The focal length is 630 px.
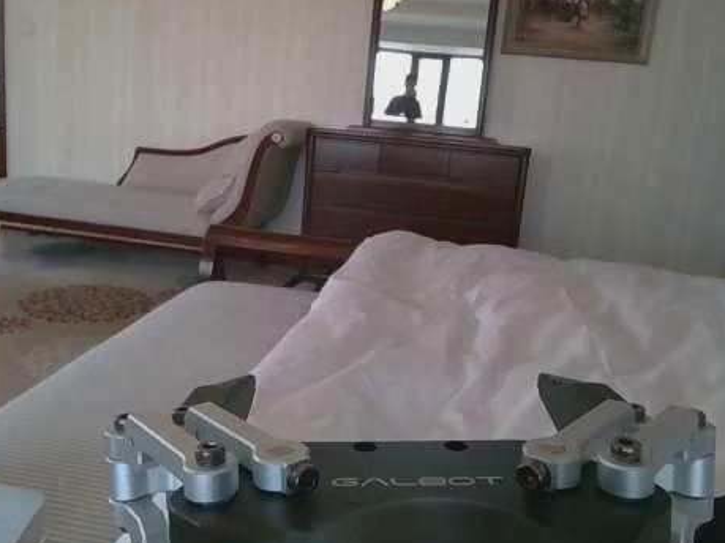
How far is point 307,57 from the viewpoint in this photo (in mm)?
3551

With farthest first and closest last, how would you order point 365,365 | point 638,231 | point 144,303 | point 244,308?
1. point 638,231
2. point 144,303
3. point 244,308
4. point 365,365

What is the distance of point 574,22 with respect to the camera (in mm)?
3318

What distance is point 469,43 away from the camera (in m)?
3.40

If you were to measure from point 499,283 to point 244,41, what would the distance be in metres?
2.83

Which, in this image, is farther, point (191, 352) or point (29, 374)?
point (29, 374)

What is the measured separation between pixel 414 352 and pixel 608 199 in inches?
116.90

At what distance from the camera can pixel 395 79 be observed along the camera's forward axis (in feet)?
11.45

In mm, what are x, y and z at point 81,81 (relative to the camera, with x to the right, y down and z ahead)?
(-1722, -1168, 3758)

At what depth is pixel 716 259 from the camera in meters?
3.48

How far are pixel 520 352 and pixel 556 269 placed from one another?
650 millimetres

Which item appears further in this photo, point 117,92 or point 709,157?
point 117,92

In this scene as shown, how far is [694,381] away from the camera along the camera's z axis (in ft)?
2.94

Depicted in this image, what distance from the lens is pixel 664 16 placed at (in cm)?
325.7

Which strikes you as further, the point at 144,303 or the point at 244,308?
the point at 144,303

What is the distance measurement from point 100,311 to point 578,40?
9.181 feet

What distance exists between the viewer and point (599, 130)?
3.43 m

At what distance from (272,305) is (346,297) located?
586mm

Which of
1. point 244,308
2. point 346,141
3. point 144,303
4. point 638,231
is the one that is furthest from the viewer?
point 638,231

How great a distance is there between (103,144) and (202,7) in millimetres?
1045

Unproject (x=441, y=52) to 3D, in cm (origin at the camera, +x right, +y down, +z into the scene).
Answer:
(44.2, -122.5, 343.0)

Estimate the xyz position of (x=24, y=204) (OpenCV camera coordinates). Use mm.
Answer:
(-1759, -351, 3220)

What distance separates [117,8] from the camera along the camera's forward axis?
3.63 meters
